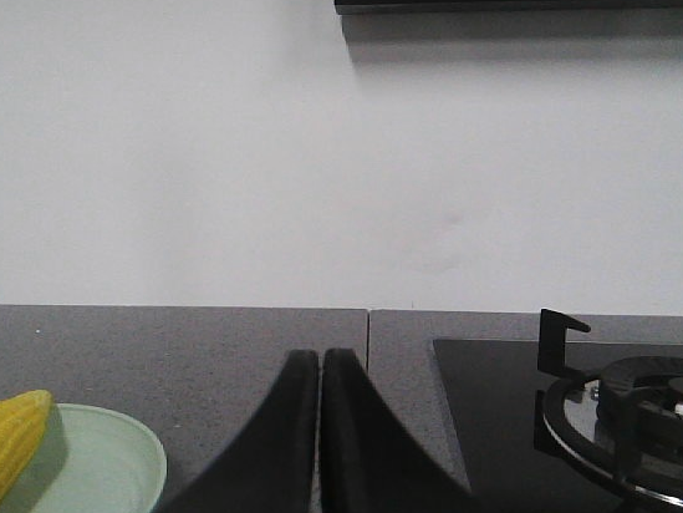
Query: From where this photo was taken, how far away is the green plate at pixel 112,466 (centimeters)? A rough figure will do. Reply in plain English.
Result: Approximately 36 centimetres.
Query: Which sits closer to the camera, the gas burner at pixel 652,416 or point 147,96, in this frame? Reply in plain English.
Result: The gas burner at pixel 652,416 is closest.
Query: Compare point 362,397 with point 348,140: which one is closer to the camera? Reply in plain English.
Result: Closer: point 362,397
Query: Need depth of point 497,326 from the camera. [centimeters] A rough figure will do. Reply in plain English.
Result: It's roughly 63 centimetres from the lens.
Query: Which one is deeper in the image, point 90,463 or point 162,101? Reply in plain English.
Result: Point 162,101 is further.
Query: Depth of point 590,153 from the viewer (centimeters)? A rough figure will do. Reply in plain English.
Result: About 64 centimetres.
